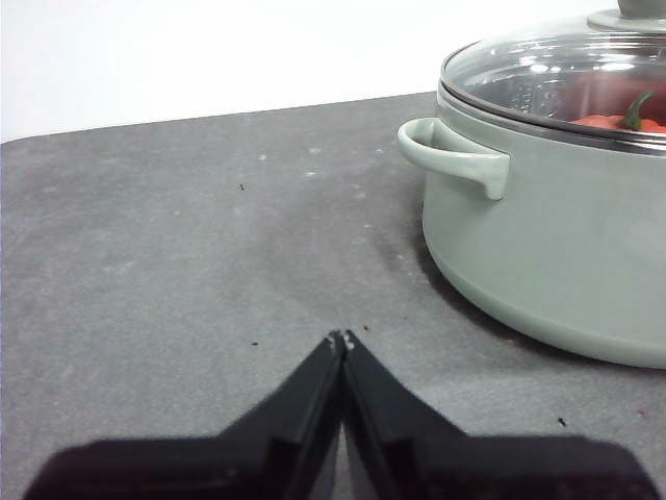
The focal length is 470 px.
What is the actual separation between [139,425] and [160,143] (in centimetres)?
46.6

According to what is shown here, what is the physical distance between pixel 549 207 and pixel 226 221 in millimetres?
297

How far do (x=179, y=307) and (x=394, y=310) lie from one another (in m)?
0.152

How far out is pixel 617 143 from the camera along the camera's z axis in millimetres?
204

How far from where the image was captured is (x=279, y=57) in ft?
2.335

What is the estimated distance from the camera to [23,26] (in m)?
0.618

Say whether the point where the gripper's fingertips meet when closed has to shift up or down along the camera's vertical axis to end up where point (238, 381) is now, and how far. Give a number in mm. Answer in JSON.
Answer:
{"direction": "down", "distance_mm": 50}

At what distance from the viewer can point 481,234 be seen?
27.1 centimetres

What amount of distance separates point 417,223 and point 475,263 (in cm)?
14.2

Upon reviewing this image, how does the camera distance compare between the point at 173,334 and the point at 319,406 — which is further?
the point at 173,334

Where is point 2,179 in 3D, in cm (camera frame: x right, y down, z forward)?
(-39.4, -8.3, 55.3)

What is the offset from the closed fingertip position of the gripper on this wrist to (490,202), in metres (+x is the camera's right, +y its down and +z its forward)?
(0.081, -0.053, 0.123)

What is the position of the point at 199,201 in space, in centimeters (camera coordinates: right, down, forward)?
(-14.3, -5.0, 47.9)

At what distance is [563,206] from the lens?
228mm

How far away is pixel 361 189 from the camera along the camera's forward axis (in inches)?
19.13

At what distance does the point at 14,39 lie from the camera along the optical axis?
62.2cm

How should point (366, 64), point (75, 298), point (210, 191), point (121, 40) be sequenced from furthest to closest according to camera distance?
point (366, 64), point (121, 40), point (210, 191), point (75, 298)

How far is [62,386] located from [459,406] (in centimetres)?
22.9

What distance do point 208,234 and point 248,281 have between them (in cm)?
8.6

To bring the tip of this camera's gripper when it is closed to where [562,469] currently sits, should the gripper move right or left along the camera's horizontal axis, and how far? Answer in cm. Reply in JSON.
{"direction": "right", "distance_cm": 2.5}

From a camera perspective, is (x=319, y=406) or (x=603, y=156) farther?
(x=603, y=156)

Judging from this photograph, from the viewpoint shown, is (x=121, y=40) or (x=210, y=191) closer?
(x=210, y=191)

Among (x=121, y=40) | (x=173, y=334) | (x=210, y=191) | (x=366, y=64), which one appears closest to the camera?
(x=173, y=334)

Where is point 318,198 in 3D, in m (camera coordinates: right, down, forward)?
(-0.022, -0.052, 0.474)

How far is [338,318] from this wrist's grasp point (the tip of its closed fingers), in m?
0.188

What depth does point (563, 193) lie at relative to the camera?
0.225 metres

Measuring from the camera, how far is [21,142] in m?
0.666
